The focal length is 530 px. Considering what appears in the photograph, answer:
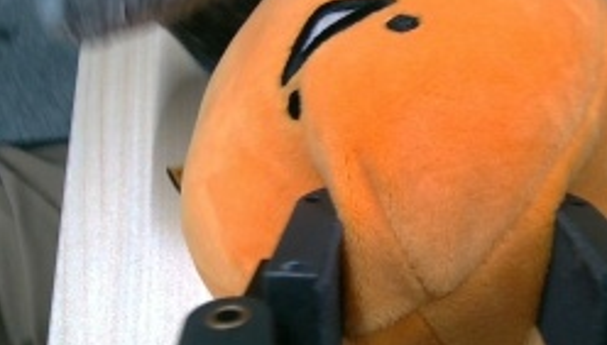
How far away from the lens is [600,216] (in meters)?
0.079

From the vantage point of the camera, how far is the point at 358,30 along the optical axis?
96 millimetres

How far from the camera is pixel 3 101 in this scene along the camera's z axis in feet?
3.660

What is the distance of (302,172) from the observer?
0.094 metres

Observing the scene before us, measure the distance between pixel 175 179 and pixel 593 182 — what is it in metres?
0.157

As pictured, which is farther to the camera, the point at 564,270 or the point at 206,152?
the point at 206,152

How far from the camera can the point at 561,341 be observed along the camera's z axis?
0.076 metres

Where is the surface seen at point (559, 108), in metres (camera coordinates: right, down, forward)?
(0.042, -0.011, 0.083)

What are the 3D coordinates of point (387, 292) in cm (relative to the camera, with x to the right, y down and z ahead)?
(1.3, 1.9, 8.1)

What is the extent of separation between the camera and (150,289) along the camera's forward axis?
0.616ft

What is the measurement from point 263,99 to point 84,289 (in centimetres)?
12.1

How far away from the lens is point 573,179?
0.086m

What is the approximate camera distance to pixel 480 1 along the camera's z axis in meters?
0.094

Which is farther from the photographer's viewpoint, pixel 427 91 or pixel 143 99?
pixel 143 99

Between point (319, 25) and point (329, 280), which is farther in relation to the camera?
point (319, 25)

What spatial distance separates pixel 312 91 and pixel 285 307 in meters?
0.039

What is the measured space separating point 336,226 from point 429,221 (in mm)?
14
